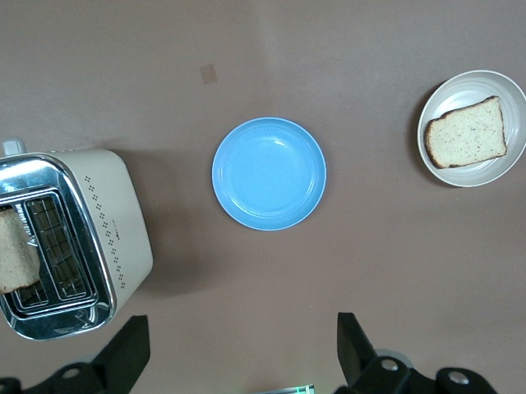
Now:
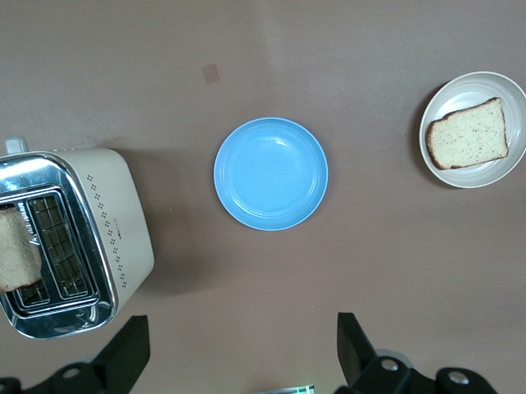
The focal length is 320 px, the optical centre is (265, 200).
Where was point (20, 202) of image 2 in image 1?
[18, 203]
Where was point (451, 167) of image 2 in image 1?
[450, 165]
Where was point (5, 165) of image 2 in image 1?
[3, 166]
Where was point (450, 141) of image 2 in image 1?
[449, 140]
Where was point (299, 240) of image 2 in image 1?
[298, 239]
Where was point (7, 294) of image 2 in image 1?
[6, 295]
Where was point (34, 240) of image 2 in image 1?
[32, 241]
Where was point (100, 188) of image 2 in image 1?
[98, 189]
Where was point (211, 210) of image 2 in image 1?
[210, 210]
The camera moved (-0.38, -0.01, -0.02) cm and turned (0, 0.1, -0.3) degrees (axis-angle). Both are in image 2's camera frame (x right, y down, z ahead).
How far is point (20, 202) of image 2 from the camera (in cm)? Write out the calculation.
In image 1: (18, 203)
Lens distortion: small
Without the rotation = (18, 203) rotated by (0, -0.1, 0.3) degrees = (17, 202)
Disparity in x = 17 - 20 = -3 px, too small to triangulate
Depth ~ 39.2 cm
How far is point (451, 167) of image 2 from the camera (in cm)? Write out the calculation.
In image 1: (450, 165)
Lens distortion: small
Without the rotation = (450, 165) rotated by (0, -0.1, 0.3) degrees = (449, 166)
Disparity in x = 449 - 451 = -2 px, too small to triangulate
Depth ~ 56.5 cm
